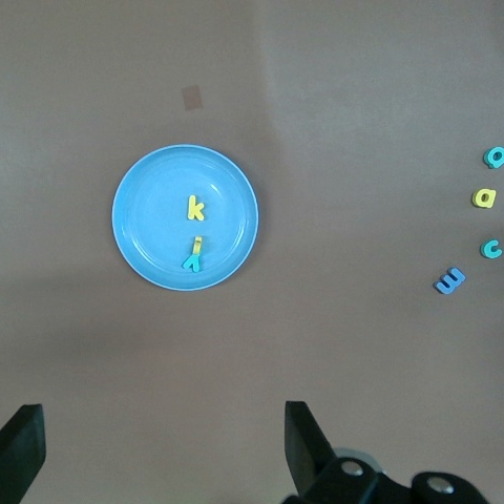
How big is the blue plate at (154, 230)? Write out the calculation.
True size ≈ 19.7 cm
Opposite edges: (185, 145), (185, 290)
Size in the image = 290 - 145 = 145 px
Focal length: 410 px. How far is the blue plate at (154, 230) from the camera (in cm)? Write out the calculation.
Depth = focal length × true size / size in the image = 410 × 19.7 / 145 = 55.7 cm
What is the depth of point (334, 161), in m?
0.552
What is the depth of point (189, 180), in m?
0.559
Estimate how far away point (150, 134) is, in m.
0.557
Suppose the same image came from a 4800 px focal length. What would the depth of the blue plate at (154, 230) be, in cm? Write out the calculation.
Depth = focal length × true size / size in the image = 4800 × 19.7 / 145 = 652.1 cm
